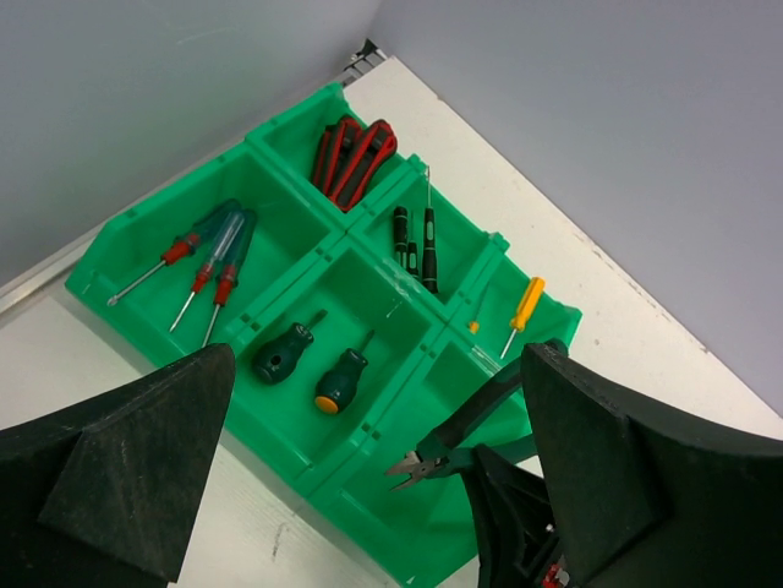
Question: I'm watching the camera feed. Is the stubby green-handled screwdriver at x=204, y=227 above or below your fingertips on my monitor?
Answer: above

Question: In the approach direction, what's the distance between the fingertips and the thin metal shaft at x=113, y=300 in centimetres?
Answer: 12.7 cm

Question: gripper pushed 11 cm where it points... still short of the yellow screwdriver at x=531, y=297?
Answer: yes

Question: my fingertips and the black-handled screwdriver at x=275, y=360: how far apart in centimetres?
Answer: 26.5 cm

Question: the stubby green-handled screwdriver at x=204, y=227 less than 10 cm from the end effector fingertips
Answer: no

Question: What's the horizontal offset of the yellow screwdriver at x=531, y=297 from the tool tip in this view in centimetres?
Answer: right: 15.7 cm

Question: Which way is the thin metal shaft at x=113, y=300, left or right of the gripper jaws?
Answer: left

